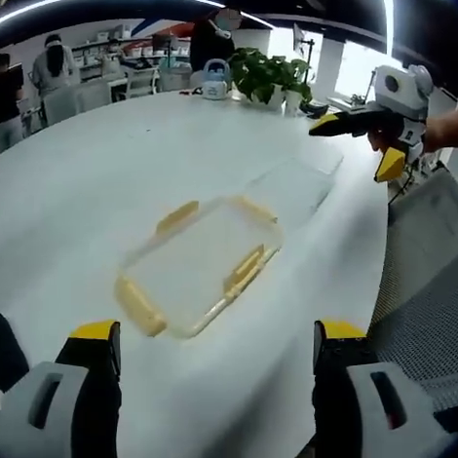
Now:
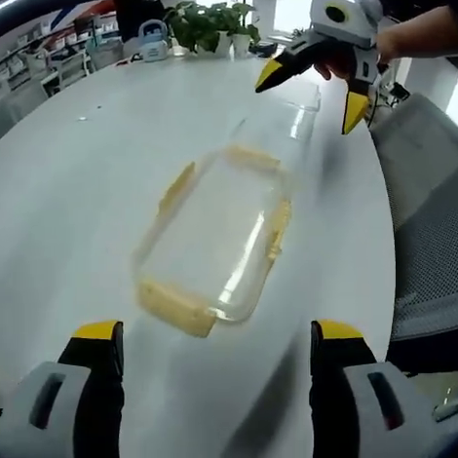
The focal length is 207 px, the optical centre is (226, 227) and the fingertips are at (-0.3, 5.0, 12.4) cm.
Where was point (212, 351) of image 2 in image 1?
[156, 352]
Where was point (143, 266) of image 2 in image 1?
[126, 269]
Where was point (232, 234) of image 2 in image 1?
[206, 268]
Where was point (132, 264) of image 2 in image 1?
[118, 265]
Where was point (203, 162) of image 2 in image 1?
[208, 204]
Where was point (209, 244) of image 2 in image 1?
[184, 270]
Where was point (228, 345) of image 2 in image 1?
[168, 351]
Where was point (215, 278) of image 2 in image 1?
[178, 298]
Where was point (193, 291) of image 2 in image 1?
[156, 301]
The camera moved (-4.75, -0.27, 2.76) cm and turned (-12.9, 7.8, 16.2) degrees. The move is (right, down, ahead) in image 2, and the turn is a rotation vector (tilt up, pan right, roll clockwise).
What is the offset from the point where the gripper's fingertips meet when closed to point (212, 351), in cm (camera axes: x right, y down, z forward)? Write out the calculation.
Same point in image 1: (156, 352)
Lens distortion: too large to triangulate
Estimated depth ≈ 13.2 cm
Right of the camera ≈ -1.0 cm
Down from the camera ≈ 9.1 cm
Offset = (right, down, depth) − fingertips = (-1.0, 9.1, 13.2) − (-0.3, 5.0, 12.4) = (-0.7, 4.1, 0.8) cm
If I closed now, would that point be between the fingertips? no
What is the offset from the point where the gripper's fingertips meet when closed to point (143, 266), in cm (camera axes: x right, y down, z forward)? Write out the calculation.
Same point in image 1: (126, 269)
Lens distortion: too large to triangulate
Estimated depth ≈ 16.5 cm
Right of the camera ≈ -7.1 cm
Down from the camera ≈ 3.4 cm
Offset = (right, down, depth) − fingertips = (-7.1, 3.4, 16.5) − (-0.3, 5.0, 12.4) = (-6.8, -1.6, 4.1) cm
If I closed now, would that point be between the fingertips? no
